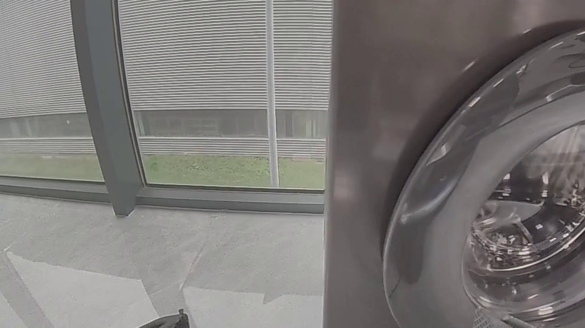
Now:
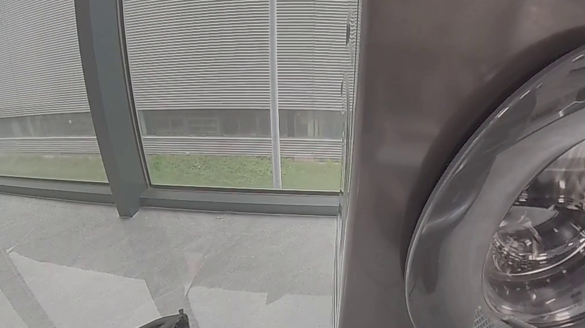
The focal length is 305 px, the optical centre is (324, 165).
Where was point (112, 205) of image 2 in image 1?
[108, 204]
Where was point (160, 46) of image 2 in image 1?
[159, 47]
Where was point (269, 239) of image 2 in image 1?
[264, 237]
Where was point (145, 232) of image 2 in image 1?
[141, 231]
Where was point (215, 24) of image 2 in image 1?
[211, 25]
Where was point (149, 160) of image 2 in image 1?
[145, 160]
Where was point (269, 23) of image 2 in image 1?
[266, 23]
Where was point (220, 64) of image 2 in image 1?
[216, 64]
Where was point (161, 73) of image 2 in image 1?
[159, 73]
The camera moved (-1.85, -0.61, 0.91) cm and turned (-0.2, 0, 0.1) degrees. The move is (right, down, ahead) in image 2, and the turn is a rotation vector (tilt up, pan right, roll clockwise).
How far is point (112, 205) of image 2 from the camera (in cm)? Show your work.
Same point in image 1: (108, 204)
Lens distortion: too large to triangulate
Estimated depth ~ 111.4 cm
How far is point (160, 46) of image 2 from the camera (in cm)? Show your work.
Same point in image 1: (159, 47)
Lens distortion: too large to triangulate
Estimated depth ~ 93.2 cm
